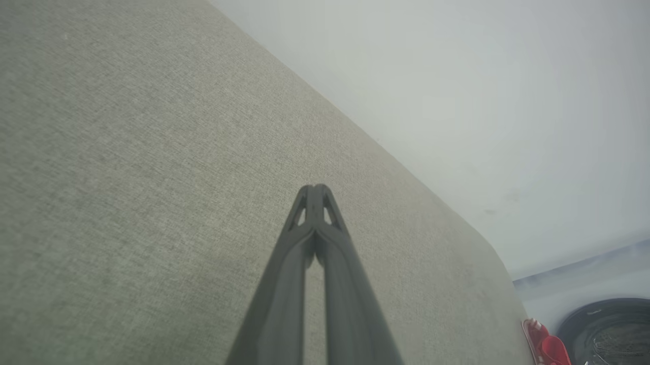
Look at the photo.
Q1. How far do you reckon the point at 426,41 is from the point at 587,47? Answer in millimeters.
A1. 343

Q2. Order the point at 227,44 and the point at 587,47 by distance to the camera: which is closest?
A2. point at 227,44

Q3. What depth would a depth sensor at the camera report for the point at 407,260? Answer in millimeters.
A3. 297

